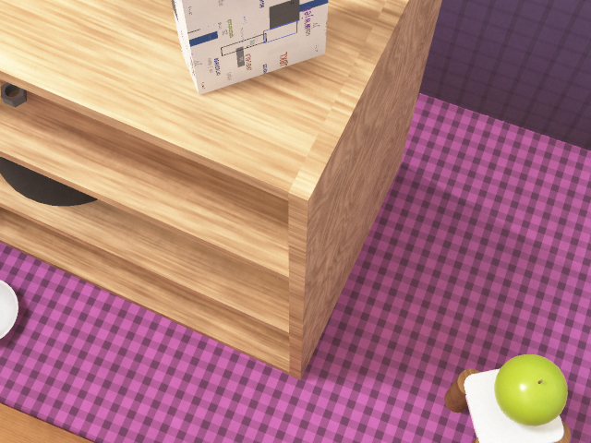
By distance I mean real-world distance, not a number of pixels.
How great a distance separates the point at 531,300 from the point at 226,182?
0.477 meters

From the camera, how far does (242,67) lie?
57.3 centimetres

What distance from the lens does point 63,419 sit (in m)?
0.992

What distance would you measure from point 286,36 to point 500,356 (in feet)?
1.936

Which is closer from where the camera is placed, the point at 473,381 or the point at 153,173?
the point at 153,173

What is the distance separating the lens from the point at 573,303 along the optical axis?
1048 mm

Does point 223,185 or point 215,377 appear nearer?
point 223,185

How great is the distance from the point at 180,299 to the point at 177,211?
32.5 cm

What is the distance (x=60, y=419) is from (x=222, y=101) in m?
0.553

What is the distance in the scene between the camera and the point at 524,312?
104.4cm

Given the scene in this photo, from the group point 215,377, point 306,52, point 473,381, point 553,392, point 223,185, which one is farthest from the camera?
point 215,377

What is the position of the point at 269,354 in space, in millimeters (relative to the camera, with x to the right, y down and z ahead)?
(-30, 152, 1008)

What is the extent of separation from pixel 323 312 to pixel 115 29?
43.9cm

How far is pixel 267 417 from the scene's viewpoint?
994mm

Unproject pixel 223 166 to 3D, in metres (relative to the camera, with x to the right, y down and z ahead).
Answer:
(-0.046, -0.035, 0.566)

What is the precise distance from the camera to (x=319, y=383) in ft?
3.312

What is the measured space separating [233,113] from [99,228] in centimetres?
36.2

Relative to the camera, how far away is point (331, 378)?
1.012 m

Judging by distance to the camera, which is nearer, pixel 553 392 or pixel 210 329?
pixel 553 392

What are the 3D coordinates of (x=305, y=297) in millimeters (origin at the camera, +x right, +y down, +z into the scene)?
(8, 64, 739)

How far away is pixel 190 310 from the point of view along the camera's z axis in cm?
102.8

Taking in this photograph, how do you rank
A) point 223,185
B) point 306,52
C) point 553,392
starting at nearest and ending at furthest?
1. point 306,52
2. point 223,185
3. point 553,392

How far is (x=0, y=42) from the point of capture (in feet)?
1.964
